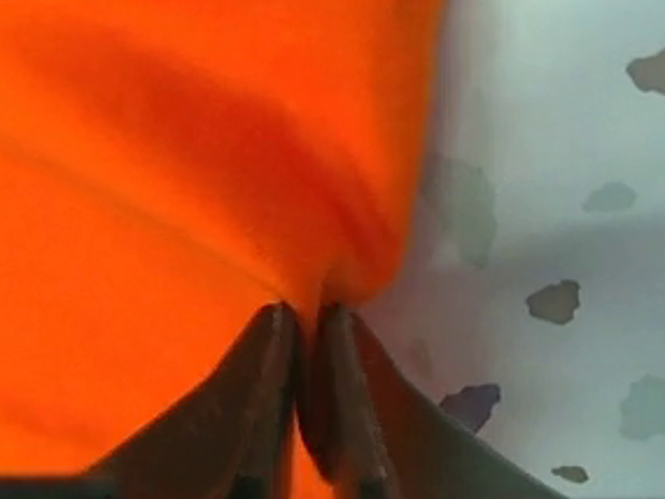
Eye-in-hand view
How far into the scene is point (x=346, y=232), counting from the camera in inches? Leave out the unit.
6.4

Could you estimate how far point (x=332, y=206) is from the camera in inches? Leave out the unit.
6.3

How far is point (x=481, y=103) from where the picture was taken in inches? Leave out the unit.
6.0

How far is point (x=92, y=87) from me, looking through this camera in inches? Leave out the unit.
6.8

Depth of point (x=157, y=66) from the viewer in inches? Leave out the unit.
6.6

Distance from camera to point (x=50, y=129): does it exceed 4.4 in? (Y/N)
Y

